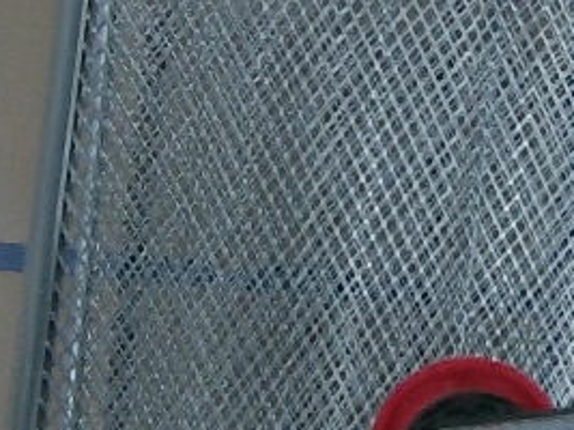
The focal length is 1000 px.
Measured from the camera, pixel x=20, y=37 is 35.8 cm away.
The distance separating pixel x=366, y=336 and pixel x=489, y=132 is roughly 8.5 cm.
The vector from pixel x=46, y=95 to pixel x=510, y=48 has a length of 16.4 cm.
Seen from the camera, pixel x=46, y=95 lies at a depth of 36.1 cm.
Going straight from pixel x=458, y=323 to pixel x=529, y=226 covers 4.3 cm.
